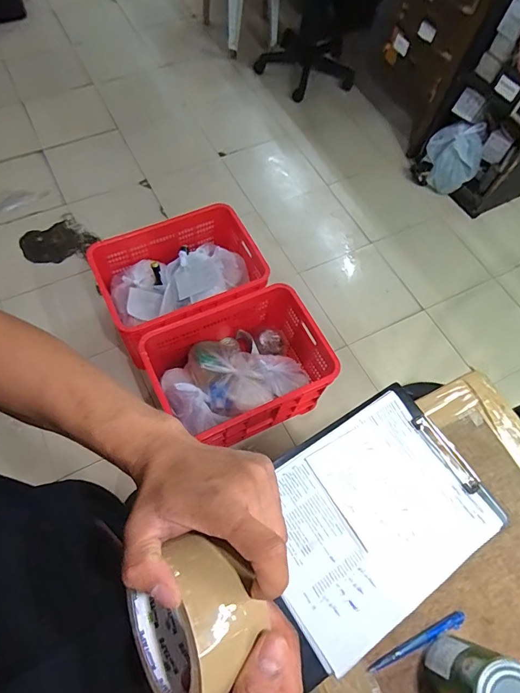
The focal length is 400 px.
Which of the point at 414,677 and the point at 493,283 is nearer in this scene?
the point at 414,677

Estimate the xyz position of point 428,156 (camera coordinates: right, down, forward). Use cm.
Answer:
(81.6, -92.0, 205.6)

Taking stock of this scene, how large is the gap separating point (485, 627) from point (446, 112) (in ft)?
6.945

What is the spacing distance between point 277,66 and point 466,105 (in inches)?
44.55

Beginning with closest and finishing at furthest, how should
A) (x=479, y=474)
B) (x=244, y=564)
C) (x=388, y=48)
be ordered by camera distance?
(x=244, y=564) → (x=479, y=474) → (x=388, y=48)

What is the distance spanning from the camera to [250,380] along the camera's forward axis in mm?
1266

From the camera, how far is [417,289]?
1.832 m

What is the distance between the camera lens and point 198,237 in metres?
1.547

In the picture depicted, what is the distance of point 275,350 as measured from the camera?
1.426m

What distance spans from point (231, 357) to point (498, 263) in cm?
139.0

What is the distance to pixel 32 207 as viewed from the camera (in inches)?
76.26

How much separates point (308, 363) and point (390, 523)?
3.258 feet

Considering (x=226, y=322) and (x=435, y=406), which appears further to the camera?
(x=226, y=322)

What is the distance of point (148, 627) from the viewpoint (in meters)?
0.263

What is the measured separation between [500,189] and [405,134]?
635 mm

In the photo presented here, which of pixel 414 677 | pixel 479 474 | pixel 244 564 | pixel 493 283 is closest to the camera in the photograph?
pixel 244 564

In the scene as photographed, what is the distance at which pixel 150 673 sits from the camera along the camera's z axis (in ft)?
0.802

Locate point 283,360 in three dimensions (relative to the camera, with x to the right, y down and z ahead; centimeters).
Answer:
(8.0, 5.3, 142.0)

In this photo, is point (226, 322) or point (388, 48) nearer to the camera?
point (226, 322)

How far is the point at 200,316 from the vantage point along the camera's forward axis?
1.283m

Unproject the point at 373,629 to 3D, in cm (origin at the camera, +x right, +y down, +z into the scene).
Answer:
(13.3, 33.4, 46.6)

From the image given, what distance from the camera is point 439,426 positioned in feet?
1.946

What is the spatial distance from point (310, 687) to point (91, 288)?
5.473ft
